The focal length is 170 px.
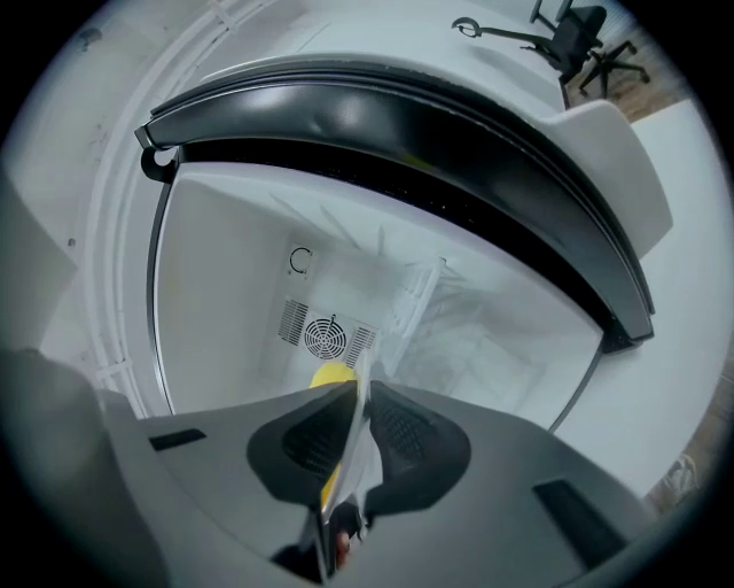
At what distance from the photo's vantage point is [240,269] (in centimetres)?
21.0

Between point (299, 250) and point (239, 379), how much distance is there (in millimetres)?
274

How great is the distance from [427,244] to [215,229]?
0.208m

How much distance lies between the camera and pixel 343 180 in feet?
0.264

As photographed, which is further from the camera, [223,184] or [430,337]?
[430,337]

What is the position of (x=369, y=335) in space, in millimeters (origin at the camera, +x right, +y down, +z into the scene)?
(12, 76, 307)

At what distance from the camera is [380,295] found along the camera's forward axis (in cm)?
29.4

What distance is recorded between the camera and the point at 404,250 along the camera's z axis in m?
0.148

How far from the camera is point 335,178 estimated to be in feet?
0.263

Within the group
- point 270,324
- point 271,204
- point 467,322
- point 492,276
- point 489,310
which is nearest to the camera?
point 492,276

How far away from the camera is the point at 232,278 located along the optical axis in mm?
201

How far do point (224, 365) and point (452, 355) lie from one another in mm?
400

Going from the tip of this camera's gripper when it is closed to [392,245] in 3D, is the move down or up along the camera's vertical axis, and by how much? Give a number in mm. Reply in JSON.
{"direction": "up", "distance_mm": 95}

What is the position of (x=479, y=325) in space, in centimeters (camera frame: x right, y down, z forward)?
(20.1, 5.5, 26.4)

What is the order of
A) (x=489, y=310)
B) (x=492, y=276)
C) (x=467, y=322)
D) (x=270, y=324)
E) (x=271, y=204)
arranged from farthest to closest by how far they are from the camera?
1. (x=270, y=324)
2. (x=467, y=322)
3. (x=489, y=310)
4. (x=271, y=204)
5. (x=492, y=276)

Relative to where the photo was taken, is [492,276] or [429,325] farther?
[429,325]

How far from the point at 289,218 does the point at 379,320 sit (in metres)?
0.212

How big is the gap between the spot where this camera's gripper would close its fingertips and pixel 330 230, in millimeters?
144

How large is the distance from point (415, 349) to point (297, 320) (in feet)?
0.741

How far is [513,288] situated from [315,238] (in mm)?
277

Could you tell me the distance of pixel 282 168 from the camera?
81mm

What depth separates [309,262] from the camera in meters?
0.295

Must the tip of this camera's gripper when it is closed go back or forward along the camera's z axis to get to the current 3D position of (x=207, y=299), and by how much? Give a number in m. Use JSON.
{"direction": "forward", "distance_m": 0.063}

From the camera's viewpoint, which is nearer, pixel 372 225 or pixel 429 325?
pixel 372 225

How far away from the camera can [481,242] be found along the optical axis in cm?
7.9

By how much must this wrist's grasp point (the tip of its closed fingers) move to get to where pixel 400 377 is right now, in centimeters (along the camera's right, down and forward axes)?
(7.9, 10.8, 20.5)

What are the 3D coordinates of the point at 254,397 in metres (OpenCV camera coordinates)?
(-0.224, 0.213, 0.289)
